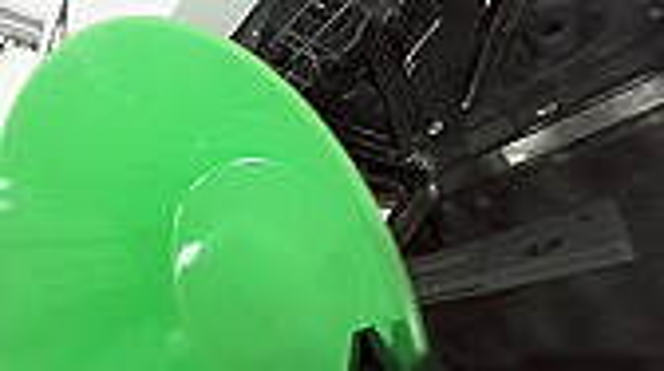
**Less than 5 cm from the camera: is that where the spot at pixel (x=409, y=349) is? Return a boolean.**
False

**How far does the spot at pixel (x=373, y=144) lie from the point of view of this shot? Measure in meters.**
0.759 m.

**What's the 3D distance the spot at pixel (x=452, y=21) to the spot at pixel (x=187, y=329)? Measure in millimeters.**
846 mm.

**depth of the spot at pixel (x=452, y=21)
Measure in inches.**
31.9 in.

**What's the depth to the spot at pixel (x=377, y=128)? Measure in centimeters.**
80.4 cm.

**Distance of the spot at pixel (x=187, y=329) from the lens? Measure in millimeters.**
182 mm.

